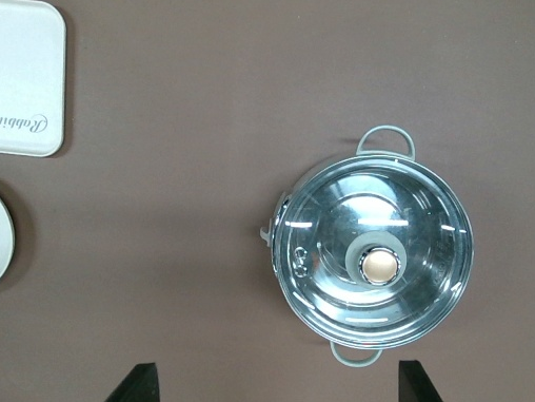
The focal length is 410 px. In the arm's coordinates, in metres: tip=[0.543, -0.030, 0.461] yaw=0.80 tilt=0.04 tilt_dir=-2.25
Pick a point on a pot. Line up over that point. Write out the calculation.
Pot: pixel (368, 238)
Spot straight below the gripper: (305, 230)
Error right in the picture ≈ 0.072 m
Error up in the picture ≈ 0.002 m
Picture right, in the arm's axes = (cos(yaw), sin(yaw)) = (cos(0.80), sin(0.80)) = (0.697, 0.717)
Picture up, in the arm's axes = (-sin(yaw), cos(yaw)) = (-0.717, 0.697)
Move = error right × picture right + error up × picture up = 0.072 × (0.697, 0.717) + 0.002 × (-0.717, 0.697) = (0.049, 0.053) m
New position = tip + move = (0.543, -0.030) + (0.049, 0.053) = (0.592, 0.023) m
Distance to move = √(0.049² + 0.053²) = 0.072 m
Lined up before the move (within 0.02 m)? 0.072 ≥ 0.02, so no
